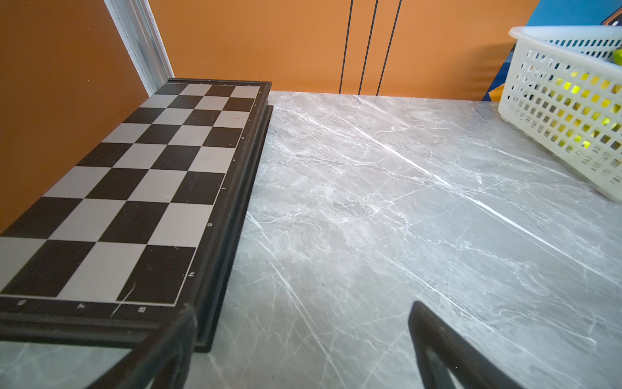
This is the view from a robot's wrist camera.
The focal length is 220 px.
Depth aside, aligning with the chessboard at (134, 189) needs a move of 144 millimetres left and 6 millimetres up.
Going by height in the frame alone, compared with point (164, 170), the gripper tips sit lower.
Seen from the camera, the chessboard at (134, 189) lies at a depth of 185 millimetres.
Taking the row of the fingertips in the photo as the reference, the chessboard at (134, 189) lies above it.
